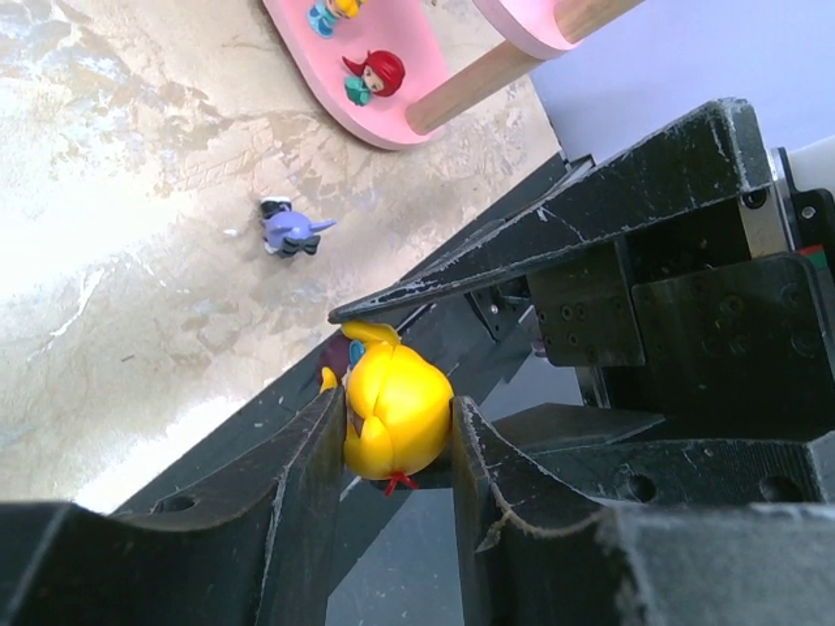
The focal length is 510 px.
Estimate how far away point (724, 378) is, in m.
0.131
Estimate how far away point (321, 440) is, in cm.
10.7
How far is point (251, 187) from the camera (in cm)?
39.2
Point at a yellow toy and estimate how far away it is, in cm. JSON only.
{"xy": [398, 394], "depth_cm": 13.7}
